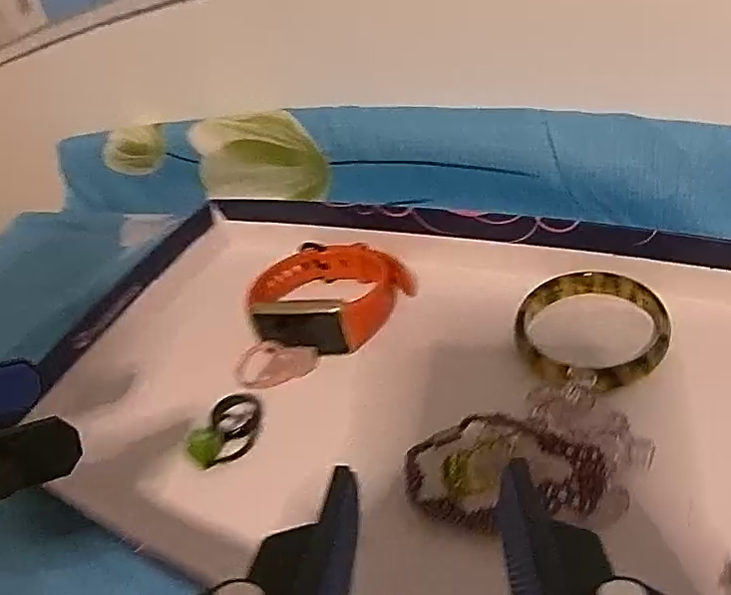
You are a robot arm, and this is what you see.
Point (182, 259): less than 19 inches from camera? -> yes
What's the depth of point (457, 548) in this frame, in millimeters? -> I'd estimate 173 millimeters.
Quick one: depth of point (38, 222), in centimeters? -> It's roughly 47.7 centimeters from the lens.
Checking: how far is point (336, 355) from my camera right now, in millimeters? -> About 253 millimeters.
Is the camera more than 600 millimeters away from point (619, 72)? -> no
